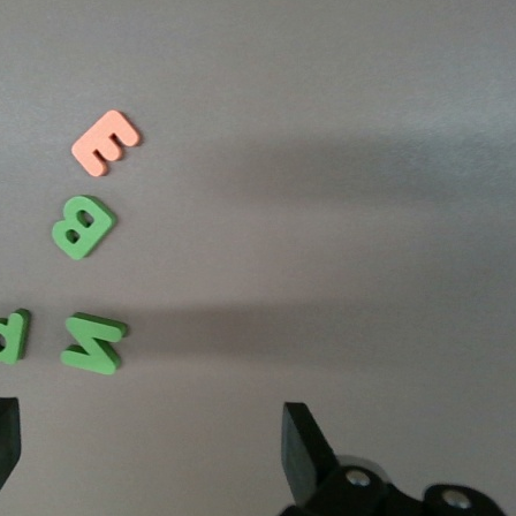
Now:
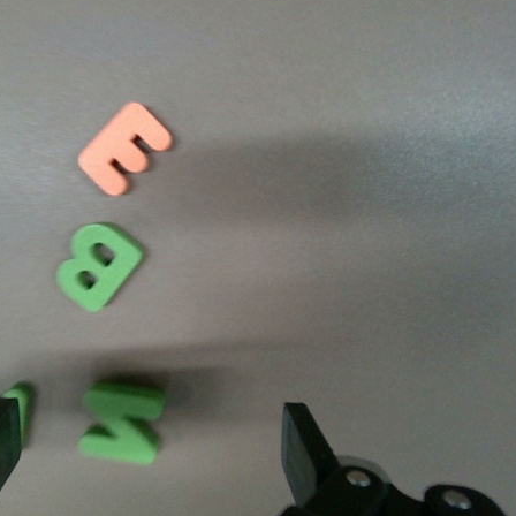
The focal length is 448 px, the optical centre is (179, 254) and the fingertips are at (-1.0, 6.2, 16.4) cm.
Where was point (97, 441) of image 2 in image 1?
[74, 355]
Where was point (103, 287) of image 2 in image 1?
[83, 242]
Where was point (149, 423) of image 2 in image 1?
[112, 344]
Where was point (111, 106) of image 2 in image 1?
[97, 110]
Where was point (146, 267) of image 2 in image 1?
[117, 231]
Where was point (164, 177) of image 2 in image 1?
[133, 165]
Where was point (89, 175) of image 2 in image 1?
[78, 160]
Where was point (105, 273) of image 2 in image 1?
[86, 232]
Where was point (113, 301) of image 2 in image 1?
[91, 253]
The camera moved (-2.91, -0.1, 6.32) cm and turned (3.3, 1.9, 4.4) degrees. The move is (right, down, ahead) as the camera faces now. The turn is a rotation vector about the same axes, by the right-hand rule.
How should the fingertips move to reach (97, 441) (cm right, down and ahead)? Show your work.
Same point in image 1: (74, 355)
Lens distortion: small
Corrected for the turn = (74, 355) rotated by (-3.3, -1.9, -4.4) degrees = (66, 392)
Disparity in y = 392 - 441 = -49 px
Pixels from centre = 392 - 254 = 138 px
Depth = (focal length · move down - pixels from centre · move ahead) / disparity = (448 · (-0.1) - 138 · 6.32) / (-49) = (-44.8 - 872.16) / (-49) = -916.96 / (-49) = 18.7 cm
Right of the camera = (x - centre x) · depth / focal length = (97 - 179) · 18.7 / 448 = -3.4 cm
Down from the camera = (y - centre y) · depth / focal length = (441 - 254) · 18.7 / 448 = 7.8 cm
From the fingertips = (right, down, depth) - fingertips = (-3.4, 7.8, 18.7) - (-1.0, 6.2, 16.4) = (-2.4, 1.6, 2.3) cm
Between the fingers? no
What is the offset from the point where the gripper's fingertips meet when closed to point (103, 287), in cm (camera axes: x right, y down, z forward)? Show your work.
Same point in image 1: (83, 242)
Lens distortion: small
Corrected for the turn = (83, 242) rotated by (-3.3, -1.9, -4.4) degrees = (68, 276)
Disparity in x = 68 - 103 = -35 px
Pixels from centre = 68 - 179 = -111 px
Depth = (focal length · move right - pixels from centre · move ahead) / disparity = (448 · (-2.91) - (-111) · 6.32) / (-35) = (-1303.68 - (-701.52)) / (-35) = -602.16 / (-35) = 17.2 cm
Right of the camera = (x - centre x) · depth / focal length = (103 - 179) · 17.2 / 448 = -2.9 cm
Down from the camera = (y - centre y) · depth / focal length = (287 - 254) · 17.2 / 448 = 1.3 cm
From the fingertips = (right, down, depth) - fingertips = (-2.9, 1.3, 17.2) - (-1.0, 6.2, 16.4) = (-1.9, -4.9, 0.8) cm
Between the fingers? no
